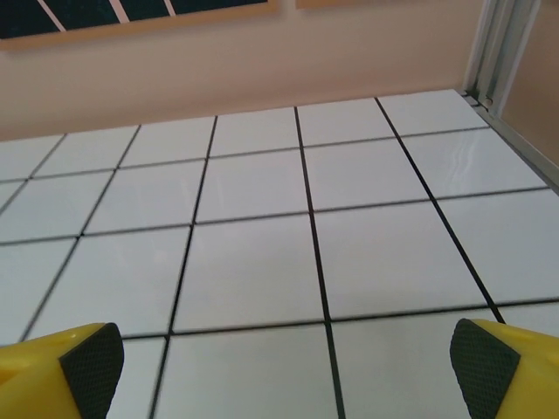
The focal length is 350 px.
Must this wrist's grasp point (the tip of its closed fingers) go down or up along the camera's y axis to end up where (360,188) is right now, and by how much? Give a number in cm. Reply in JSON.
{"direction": "up", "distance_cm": 5.7}

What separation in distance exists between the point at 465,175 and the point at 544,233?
79mm

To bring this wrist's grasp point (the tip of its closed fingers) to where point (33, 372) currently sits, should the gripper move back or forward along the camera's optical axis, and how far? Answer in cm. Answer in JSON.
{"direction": "back", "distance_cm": 2.8}

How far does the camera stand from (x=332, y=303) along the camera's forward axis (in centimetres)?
22.2

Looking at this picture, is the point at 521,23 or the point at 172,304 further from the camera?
the point at 521,23

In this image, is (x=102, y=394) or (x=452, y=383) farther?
(x=452, y=383)

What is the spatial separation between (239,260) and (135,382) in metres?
0.102

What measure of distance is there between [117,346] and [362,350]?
0.474ft

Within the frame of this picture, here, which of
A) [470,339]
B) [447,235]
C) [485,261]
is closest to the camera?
[470,339]

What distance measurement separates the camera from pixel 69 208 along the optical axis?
0.328 meters

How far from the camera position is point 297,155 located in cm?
35.1

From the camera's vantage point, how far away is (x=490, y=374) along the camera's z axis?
0.253 feet

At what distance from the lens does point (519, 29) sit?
0.382m

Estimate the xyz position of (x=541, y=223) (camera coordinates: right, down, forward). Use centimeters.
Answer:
(19.4, 0.8, 25.2)

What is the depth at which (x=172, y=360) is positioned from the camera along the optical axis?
204 millimetres

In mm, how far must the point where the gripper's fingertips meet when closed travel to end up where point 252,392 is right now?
114

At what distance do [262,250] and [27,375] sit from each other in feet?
0.658

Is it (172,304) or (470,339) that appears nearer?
(470,339)

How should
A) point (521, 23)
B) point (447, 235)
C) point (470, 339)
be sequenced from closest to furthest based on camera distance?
point (470, 339) → point (447, 235) → point (521, 23)

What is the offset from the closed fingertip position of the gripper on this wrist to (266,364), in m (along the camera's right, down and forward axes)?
(-0.009, 0.052, 0.104)

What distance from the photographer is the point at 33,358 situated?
0.071 metres

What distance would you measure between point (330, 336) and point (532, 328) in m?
0.115

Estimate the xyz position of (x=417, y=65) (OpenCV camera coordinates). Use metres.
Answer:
(0.177, -0.188, 0.437)

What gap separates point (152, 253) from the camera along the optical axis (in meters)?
0.271

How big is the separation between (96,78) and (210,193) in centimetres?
24.5

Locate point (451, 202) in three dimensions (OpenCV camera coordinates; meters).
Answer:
(0.140, -0.009, 0.279)

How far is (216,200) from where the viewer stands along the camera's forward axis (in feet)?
1.024
